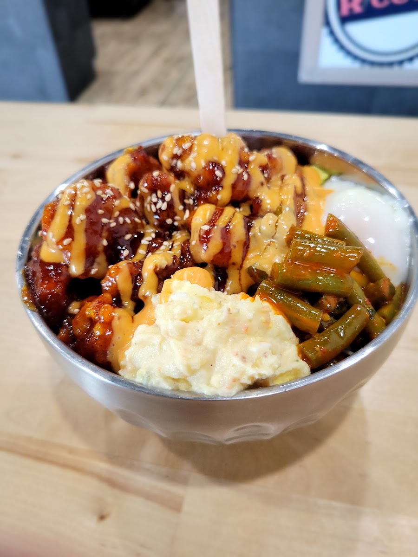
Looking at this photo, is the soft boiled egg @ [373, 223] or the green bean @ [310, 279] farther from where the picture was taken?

the soft boiled egg

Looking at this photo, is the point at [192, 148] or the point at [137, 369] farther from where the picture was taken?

the point at [192, 148]

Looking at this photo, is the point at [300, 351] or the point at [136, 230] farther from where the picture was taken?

the point at [136, 230]

